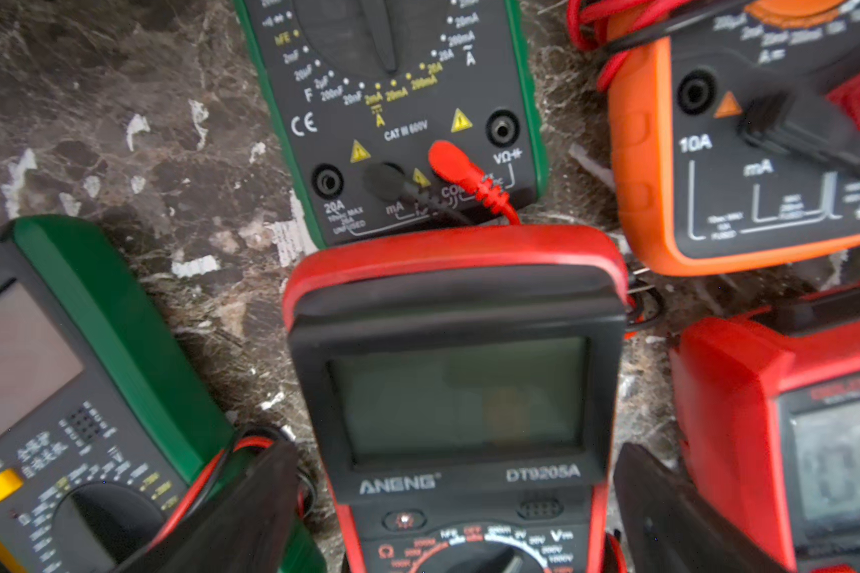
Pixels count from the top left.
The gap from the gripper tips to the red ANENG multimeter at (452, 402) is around 22mm.
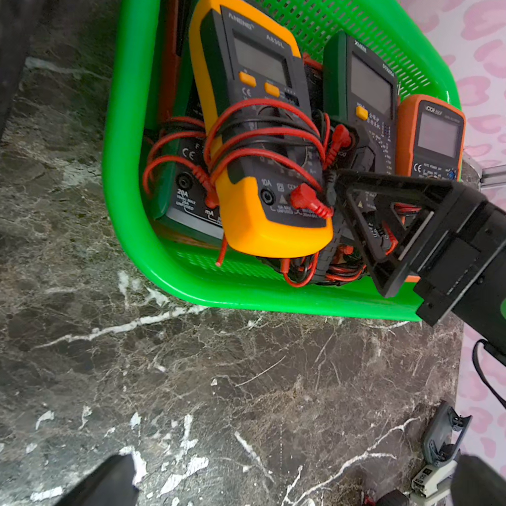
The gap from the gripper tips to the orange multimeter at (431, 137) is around 337mm.
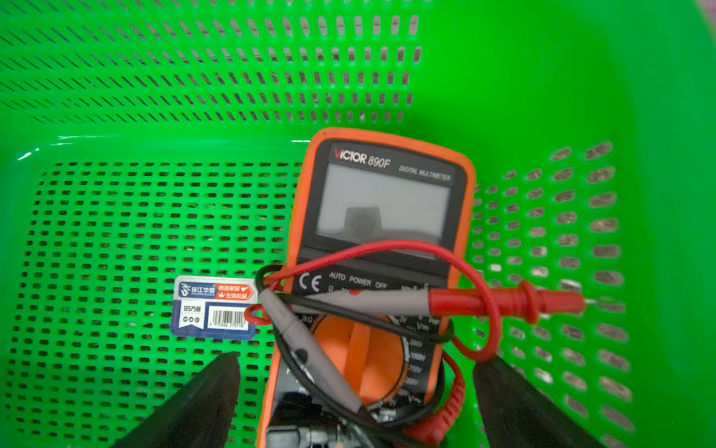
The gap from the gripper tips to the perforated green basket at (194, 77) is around 150mm.
